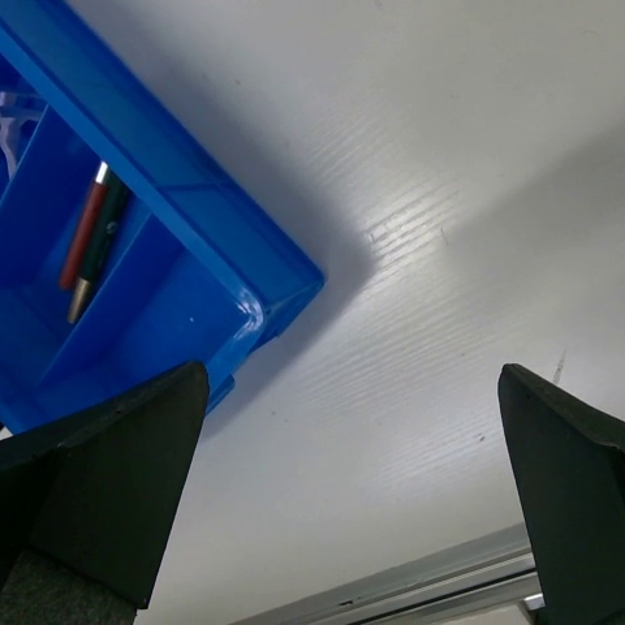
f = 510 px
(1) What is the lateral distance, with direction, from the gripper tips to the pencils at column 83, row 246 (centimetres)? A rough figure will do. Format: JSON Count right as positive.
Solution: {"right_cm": -19}
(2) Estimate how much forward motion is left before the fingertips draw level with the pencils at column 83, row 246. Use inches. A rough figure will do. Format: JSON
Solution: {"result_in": 7}
